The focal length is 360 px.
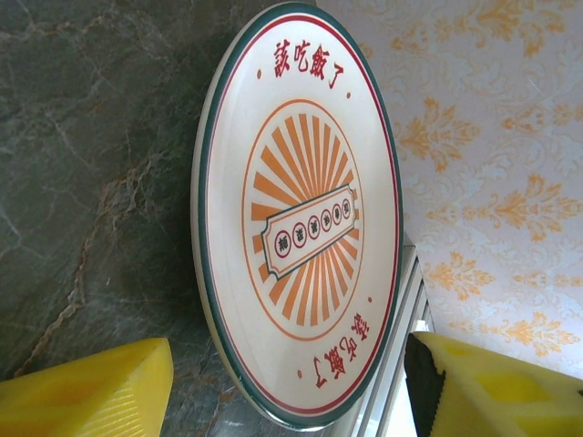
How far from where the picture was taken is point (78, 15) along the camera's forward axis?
0.284 ft

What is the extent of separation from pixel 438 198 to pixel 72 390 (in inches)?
11.32

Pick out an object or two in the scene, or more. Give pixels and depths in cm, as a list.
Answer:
- plate [300,218]: 15.7 cm
- dark countertop [82,181]: 8.7 cm

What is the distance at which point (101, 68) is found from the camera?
0.300ft

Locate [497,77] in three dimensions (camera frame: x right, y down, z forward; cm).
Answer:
(13.6, -9.1, 22.9)

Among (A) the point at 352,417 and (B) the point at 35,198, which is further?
(A) the point at 352,417

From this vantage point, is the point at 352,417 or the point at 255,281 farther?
the point at 352,417

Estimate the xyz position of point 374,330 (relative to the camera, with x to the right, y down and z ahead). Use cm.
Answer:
(5.0, 6.3, 20.3)

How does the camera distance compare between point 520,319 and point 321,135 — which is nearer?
point 321,135

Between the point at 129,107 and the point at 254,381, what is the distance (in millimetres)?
90

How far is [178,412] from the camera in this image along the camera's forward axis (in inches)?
4.30

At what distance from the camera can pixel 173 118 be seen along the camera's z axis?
0.364 feet

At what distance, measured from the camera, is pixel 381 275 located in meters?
0.21

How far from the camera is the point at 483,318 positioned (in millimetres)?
349

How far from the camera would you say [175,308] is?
110 mm

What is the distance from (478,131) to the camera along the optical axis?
25.3 cm

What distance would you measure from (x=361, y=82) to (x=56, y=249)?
164 mm

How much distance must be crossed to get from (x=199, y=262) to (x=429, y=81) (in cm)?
22.5
